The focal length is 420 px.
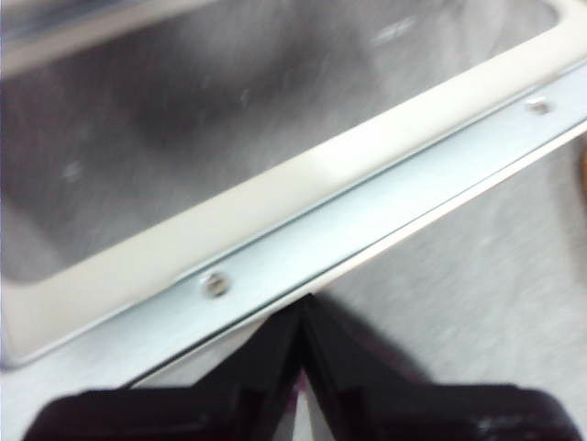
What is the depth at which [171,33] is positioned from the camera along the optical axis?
224 mm

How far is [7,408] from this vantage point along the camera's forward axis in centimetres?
10.7

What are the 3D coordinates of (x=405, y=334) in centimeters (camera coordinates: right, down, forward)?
(6.6, 7.2, 26.3)

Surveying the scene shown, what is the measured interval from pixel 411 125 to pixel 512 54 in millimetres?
56

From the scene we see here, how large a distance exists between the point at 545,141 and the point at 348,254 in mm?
78

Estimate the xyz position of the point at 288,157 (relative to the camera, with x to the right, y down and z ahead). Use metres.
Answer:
(-0.007, -0.036, 0.236)

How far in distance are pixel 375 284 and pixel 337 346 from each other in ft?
0.552

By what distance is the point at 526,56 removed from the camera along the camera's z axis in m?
0.165

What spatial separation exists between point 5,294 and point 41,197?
0.278 feet

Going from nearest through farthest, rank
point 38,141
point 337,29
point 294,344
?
point 294,344 < point 38,141 < point 337,29

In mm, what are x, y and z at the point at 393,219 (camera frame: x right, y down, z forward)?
(29, -1, 127)

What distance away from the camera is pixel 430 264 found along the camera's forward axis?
266 mm

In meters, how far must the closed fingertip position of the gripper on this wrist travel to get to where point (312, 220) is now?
0.030

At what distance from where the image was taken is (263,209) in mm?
136

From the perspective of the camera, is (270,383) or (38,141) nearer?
(270,383)

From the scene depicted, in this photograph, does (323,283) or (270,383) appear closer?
(270,383)

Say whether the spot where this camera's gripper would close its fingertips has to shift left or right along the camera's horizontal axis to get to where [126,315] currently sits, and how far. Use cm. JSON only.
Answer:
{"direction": "left", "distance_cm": 4.9}

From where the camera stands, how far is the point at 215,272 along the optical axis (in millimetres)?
121

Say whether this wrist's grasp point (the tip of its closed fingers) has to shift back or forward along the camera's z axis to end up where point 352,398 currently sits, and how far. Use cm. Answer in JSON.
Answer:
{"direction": "back", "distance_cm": 6.3}

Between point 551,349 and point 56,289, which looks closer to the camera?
point 56,289

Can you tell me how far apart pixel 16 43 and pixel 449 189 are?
0.207 m

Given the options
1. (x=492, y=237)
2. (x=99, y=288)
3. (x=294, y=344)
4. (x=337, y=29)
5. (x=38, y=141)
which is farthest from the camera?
(x=492, y=237)

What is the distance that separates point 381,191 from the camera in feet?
0.437

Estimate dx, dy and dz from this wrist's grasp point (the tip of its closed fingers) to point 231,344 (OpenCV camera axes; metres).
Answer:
(-0.023, 0.010, 0.011)

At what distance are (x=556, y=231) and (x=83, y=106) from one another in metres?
0.304

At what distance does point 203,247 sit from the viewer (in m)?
0.130

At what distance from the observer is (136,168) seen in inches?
8.42
